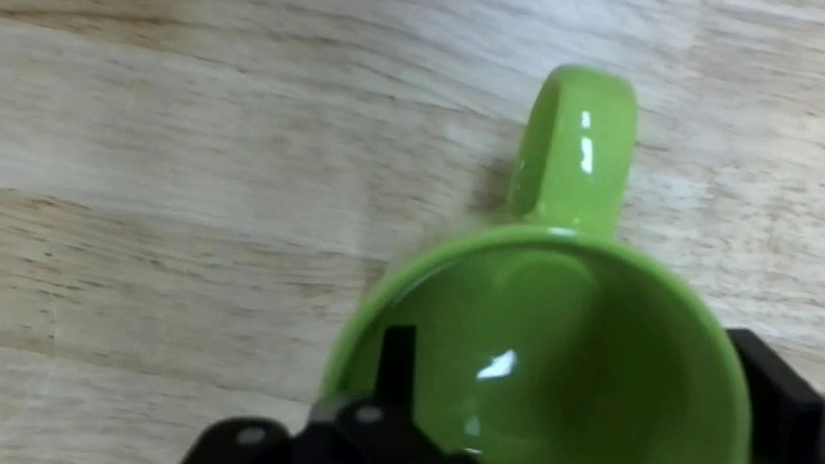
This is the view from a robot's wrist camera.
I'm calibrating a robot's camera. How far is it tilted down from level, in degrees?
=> 84
